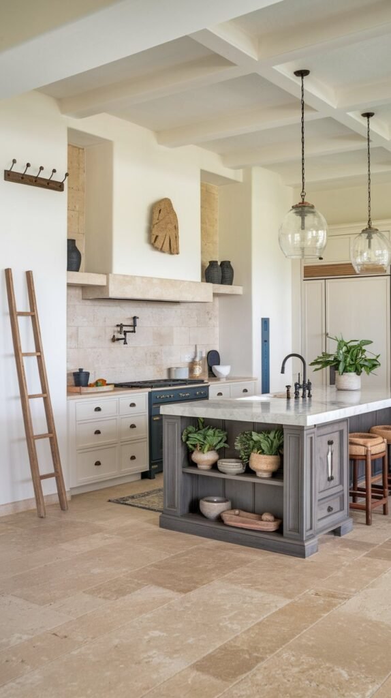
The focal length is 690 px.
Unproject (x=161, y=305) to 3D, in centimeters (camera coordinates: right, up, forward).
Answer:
(-38, 48, 771)

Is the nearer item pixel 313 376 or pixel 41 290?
pixel 41 290

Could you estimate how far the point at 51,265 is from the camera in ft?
19.1

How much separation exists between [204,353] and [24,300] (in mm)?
3171

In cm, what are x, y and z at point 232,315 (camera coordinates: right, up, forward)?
(45, 41, 844)

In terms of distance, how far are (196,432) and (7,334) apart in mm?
1739

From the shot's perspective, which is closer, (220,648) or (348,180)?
(220,648)

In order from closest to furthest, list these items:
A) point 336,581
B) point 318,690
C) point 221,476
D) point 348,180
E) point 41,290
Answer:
1. point 318,690
2. point 336,581
3. point 221,476
4. point 41,290
5. point 348,180

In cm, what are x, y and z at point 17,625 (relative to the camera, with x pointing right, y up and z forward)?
(-85, -132, 330)

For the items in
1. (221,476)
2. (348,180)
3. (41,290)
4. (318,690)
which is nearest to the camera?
(318,690)

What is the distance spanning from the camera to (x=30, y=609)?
3.49 m

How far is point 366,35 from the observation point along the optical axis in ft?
14.4

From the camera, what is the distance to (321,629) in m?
3.23

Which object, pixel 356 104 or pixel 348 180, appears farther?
pixel 348 180

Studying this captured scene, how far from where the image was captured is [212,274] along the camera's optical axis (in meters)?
8.05

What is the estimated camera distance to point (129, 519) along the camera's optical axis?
529 centimetres

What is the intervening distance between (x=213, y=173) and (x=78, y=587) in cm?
527

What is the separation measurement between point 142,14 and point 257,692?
316 centimetres

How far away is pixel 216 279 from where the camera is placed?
8078 mm

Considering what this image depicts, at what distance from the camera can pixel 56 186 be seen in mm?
5773

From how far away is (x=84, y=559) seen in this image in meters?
4.30

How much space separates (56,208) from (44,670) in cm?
396

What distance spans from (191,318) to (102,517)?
11.0ft
